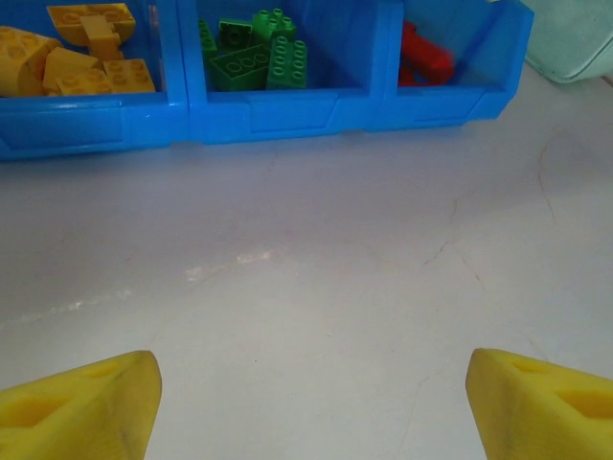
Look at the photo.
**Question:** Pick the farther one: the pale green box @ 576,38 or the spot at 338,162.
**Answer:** The pale green box @ 576,38.

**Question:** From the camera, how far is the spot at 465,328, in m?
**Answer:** 0.263 meters.

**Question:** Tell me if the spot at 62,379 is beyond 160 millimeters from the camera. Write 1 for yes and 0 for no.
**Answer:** 0

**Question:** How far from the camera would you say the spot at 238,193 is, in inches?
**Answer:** 11.2 inches.

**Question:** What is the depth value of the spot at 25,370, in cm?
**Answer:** 19.0 centimeters.

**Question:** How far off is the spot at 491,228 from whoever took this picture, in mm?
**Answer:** 326 millimeters.

